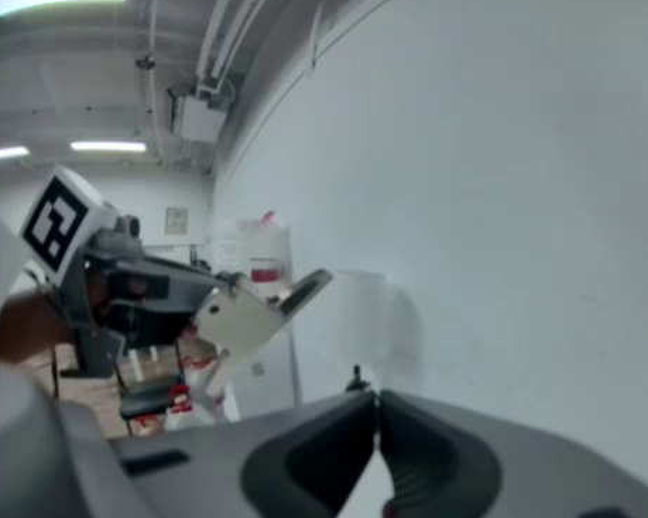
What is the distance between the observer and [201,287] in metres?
0.172

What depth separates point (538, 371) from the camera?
20.0 centimetres

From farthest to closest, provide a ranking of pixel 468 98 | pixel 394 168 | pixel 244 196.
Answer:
pixel 244 196 → pixel 394 168 → pixel 468 98

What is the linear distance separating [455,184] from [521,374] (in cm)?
37.9

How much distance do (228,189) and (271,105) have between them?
1486 mm

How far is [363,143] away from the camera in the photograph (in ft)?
1.917

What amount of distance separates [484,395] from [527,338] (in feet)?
0.469

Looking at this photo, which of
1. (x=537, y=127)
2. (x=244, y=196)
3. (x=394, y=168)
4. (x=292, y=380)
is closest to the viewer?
(x=537, y=127)

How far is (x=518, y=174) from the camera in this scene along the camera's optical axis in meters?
0.253

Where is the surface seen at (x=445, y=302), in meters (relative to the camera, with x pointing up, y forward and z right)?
(-0.084, 0.364, 0.236)

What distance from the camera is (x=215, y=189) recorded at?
13.731ft

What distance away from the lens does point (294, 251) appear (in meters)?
0.923

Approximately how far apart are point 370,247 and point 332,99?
24.74 inches

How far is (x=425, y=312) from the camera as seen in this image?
1.313ft

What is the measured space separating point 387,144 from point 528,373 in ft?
1.957

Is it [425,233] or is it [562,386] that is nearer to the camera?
[562,386]

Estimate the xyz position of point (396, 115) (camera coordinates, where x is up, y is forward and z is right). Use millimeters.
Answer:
(381, 485, 166)

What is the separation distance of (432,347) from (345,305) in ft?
0.683

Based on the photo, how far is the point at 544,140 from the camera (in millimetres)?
211

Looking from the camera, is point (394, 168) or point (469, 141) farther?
point (394, 168)

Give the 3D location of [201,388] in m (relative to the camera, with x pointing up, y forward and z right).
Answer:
(-0.816, 1.230, -0.861)

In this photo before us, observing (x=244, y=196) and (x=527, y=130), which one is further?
(x=244, y=196)

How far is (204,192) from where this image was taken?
4.776 m
